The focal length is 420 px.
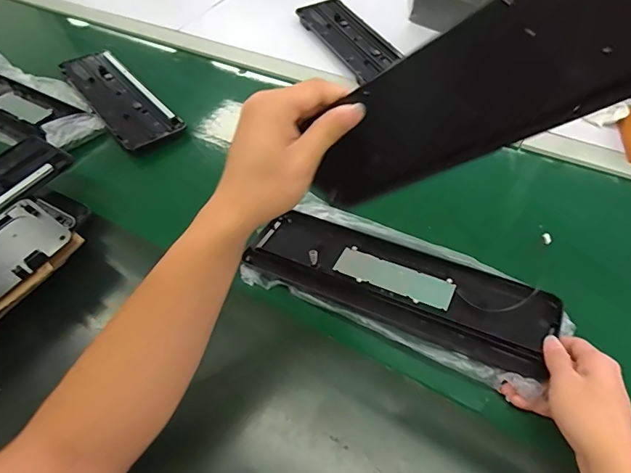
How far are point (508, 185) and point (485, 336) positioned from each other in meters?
0.232

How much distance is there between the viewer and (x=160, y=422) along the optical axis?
35.4 cm

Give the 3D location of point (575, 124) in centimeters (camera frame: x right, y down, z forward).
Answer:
(38.7, -16.7, 60.4)

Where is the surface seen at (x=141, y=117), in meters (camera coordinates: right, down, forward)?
(-0.295, -0.203, 0.741)

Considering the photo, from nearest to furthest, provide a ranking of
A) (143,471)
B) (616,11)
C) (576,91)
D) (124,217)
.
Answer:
(616,11) < (576,91) < (143,471) < (124,217)

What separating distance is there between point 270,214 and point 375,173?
10.8 cm

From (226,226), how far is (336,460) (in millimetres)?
245

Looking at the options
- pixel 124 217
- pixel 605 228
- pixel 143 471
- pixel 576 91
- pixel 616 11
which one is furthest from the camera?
pixel 124 217

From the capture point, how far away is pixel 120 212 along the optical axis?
71.4 cm

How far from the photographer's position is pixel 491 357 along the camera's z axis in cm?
41.6

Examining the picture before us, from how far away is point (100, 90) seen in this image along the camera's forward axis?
2.682 feet

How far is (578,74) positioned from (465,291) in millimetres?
273

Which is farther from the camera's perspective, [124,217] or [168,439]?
[124,217]

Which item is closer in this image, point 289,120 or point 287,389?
point 289,120

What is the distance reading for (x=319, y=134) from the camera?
1.054ft

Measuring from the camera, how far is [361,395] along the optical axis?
0.431m

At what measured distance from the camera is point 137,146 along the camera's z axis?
0.693 metres

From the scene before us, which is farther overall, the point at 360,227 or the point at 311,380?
the point at 360,227

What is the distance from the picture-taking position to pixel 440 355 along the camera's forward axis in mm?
427

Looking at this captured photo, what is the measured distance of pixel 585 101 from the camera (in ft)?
0.868

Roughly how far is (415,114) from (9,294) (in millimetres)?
476

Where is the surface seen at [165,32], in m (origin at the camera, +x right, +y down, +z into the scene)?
(-0.343, -0.469, 0.993)

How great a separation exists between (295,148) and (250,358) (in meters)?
0.256
